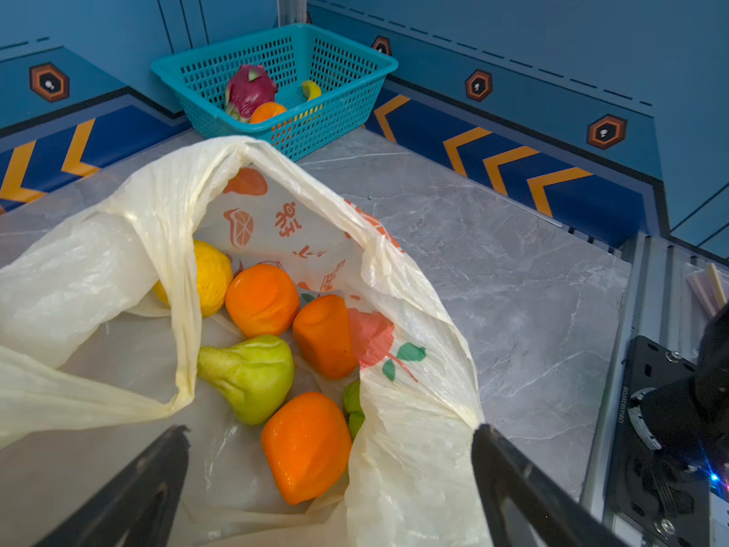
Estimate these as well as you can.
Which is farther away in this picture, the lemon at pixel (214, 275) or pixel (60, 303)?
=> lemon at pixel (214, 275)
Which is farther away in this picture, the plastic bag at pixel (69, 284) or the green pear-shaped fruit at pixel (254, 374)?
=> green pear-shaped fruit
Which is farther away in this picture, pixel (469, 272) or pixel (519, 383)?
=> pixel (469, 272)
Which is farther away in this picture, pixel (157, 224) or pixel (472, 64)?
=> pixel (472, 64)
